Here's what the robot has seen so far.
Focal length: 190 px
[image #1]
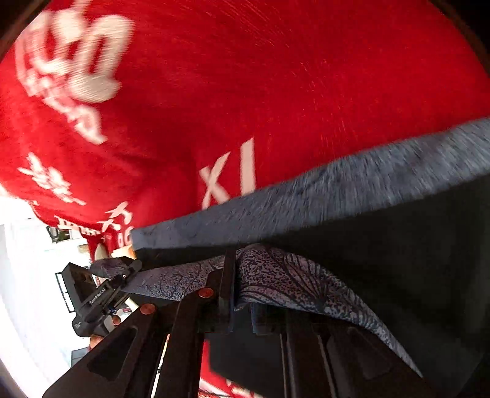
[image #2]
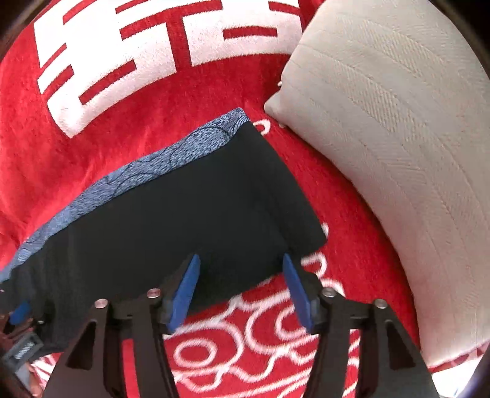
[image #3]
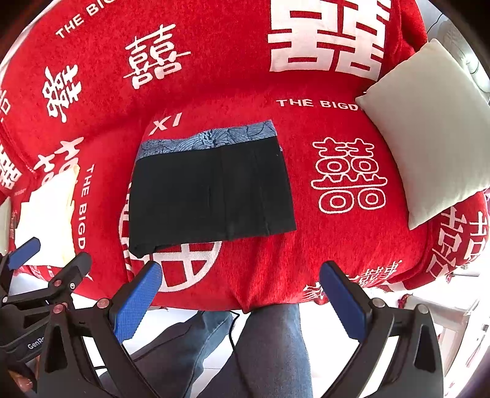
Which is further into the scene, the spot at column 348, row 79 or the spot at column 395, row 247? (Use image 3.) the spot at column 348, row 79
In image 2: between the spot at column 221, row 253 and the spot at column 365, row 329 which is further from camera the spot at column 221, row 253
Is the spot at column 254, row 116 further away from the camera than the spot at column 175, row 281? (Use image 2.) yep
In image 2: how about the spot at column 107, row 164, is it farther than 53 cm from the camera nope
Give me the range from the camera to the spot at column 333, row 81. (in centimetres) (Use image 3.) 38.2 cm
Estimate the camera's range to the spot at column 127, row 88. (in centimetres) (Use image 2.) 17.5 cm
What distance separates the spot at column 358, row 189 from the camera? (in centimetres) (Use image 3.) 33.2 cm
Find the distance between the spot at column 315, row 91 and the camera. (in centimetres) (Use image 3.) 41.0 cm
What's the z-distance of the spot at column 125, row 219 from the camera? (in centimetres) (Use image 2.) 16.4 cm
